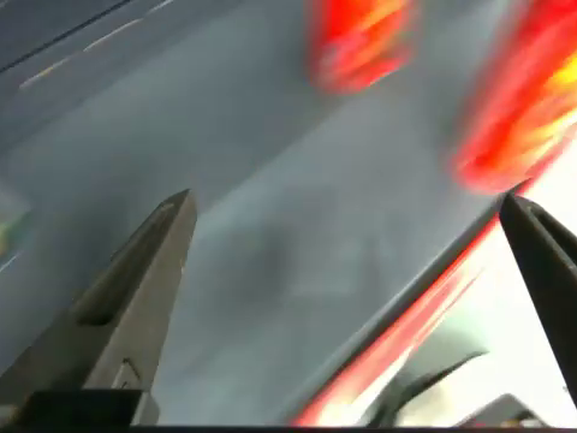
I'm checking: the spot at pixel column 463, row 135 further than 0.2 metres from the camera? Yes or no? yes
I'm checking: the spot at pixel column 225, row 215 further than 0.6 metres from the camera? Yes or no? no
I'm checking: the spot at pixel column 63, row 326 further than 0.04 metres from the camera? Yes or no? yes
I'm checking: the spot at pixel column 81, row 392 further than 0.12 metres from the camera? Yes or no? no
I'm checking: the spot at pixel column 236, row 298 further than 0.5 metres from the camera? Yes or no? no
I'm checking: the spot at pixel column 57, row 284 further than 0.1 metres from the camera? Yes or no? yes
